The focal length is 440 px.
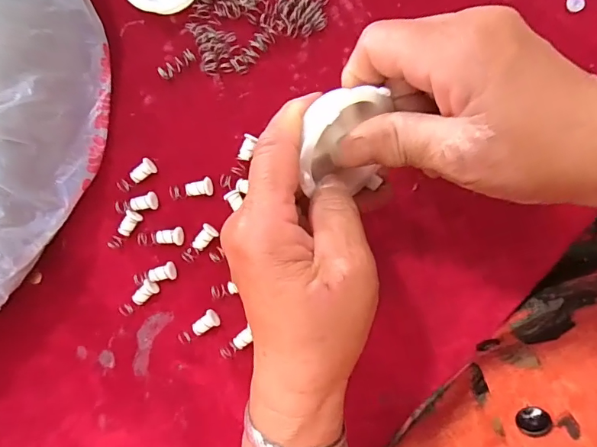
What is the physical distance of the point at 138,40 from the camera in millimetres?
304

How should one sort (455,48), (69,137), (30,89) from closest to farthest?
1. (455,48)
2. (30,89)
3. (69,137)

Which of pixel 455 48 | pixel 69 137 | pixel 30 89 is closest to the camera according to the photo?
pixel 455 48

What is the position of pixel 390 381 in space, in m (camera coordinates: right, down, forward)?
(0.054, 0.094, 0.262)

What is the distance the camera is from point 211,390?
28.4cm

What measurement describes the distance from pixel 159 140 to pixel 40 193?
0.079m

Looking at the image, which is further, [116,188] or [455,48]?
[116,188]

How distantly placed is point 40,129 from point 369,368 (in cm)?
24.4

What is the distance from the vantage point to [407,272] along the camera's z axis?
0.879 feet

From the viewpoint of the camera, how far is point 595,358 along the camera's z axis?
0.173 m

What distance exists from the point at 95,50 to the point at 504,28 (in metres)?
0.248

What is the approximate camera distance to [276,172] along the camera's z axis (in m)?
0.182

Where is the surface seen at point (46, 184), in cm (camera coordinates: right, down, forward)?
(-15.5, -2.4, 27.3)

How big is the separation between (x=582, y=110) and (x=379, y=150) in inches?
3.00

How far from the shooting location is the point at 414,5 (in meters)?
0.280

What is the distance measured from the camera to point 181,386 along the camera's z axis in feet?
0.937

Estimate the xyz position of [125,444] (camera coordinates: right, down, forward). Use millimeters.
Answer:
(-112, 143, 287)

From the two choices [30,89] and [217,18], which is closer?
[30,89]

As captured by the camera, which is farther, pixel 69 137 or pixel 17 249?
pixel 69 137

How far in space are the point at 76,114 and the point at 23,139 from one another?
1.82 inches

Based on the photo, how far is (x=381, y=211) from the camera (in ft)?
0.885

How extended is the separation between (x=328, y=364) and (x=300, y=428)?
0.031 meters

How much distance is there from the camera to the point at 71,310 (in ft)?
0.979
